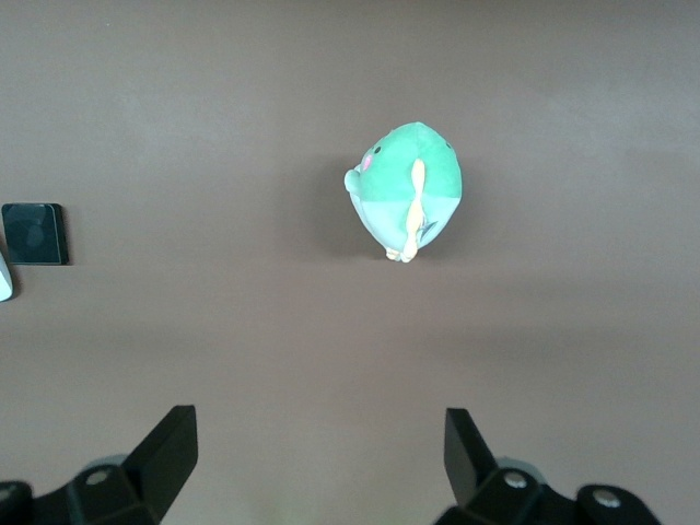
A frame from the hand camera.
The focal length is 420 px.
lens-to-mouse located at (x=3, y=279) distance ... 58.5 centimeters
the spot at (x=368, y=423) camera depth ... 63.7 centimeters
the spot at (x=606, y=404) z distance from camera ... 62.7 centimeters
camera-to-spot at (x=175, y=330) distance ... 61.1 centimeters
